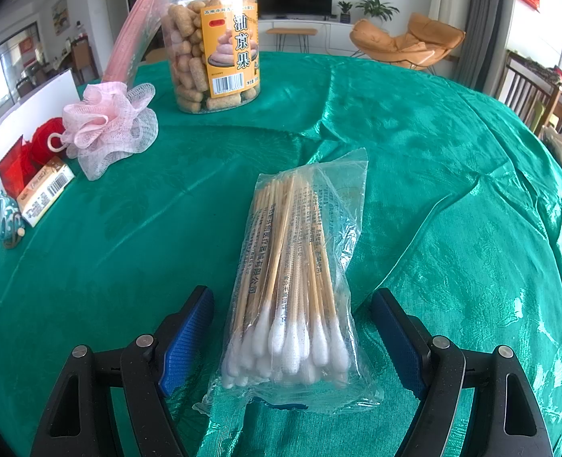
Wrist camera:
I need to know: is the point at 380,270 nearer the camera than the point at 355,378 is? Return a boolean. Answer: False
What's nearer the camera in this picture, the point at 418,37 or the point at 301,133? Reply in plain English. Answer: The point at 301,133 sits closer.
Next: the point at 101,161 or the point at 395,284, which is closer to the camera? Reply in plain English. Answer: The point at 395,284 is nearer the lens.
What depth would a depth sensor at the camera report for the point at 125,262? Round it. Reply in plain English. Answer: Close to 13 cm.
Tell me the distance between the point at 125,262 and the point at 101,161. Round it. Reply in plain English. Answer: I'd say 11 cm.
